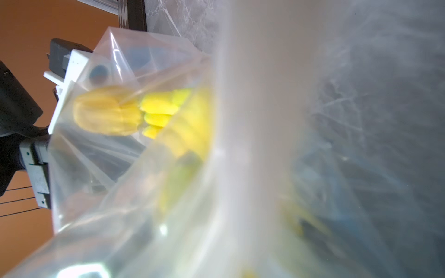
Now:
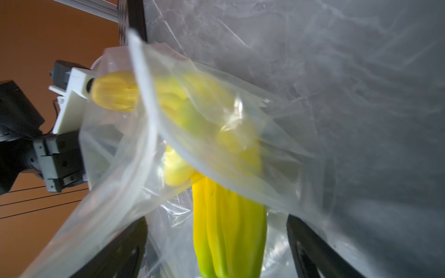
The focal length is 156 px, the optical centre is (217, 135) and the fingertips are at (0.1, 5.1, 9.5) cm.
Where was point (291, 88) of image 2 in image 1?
[328, 85]
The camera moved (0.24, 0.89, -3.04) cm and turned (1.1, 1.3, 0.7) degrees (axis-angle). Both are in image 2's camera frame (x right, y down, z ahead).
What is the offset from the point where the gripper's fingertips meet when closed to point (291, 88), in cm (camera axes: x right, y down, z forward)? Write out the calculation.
In image 1: (328, 85)
Lens distortion: small
Corrected for the turn = (328, 85) rotated by (-1.1, -1.3, -0.7) degrees = (322, 88)
Parallax in x = 322 - 291 = 31 px
Pixels from centre = 322 - 217 = 105 px
Depth = (focal length * move right - pixels from centre * move ahead) / parallax = (156 * 0.24 - 105 * (-3.04)) / 31 = (37.44 - (-319.2)) / 31 = 356.64 / 31 = 11.5 cm
Right of the camera ≈ 5.5 cm
Down from the camera ≈ -3.3 cm
Offset = (right, down, depth) - fingertips = (5.5, -3.3, 11.5) - (0.1, 5.1, 9.5) = (5.4, -8.4, 2.0) cm
Would the fingertips close on that exact spot? no
